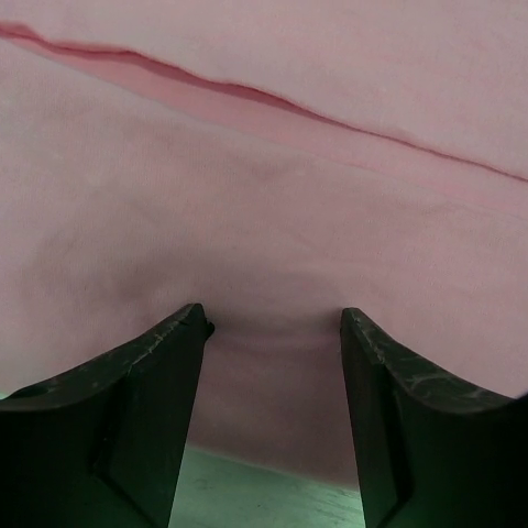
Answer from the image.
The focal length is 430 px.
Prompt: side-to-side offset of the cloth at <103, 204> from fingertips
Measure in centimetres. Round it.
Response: Laterally, the cloth at <103, 204> lies away from the gripper tips by 6 cm left.

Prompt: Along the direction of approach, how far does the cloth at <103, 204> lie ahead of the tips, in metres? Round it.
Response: Counting only the direction the gripper points, the cloth at <103, 204> is ahead of the jaw tips by 0.03 m.

